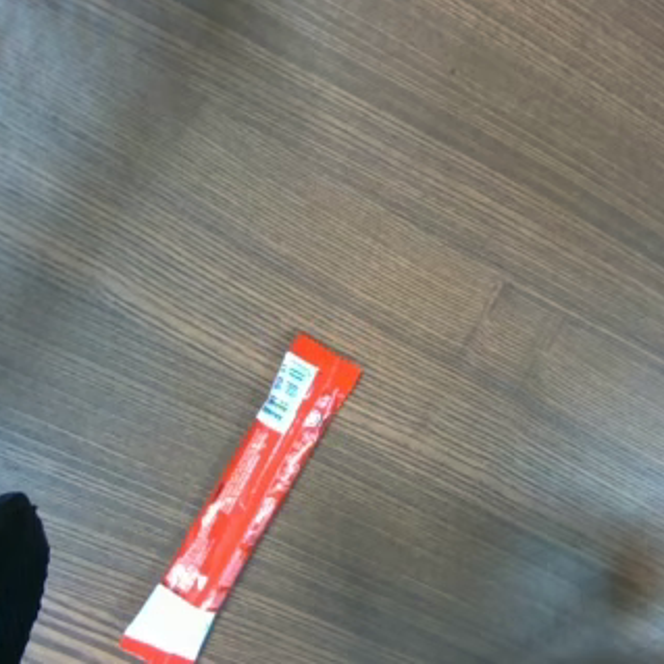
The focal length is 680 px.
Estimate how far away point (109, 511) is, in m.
0.29
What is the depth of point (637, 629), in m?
0.35
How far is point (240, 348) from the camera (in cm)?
30.7
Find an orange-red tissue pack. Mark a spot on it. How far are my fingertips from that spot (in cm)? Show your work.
Where the fingertips would meet: pixel (375, 530), depth: about 9.5 cm
Orange-red tissue pack: pixel (319, 375), depth: about 31.4 cm
Ahead = object depth - fingertip depth = 31.4 - 9.5 = 21.9 cm
Right of the fingertips: about -2.8 cm
Down from the fingertips: about 0.5 cm
Distance = sqrt(ahead^2 + right^2 + down^2) = sqrt(21.9^2 + (-2.8)^2 + 0.5^2) = 22.1 cm
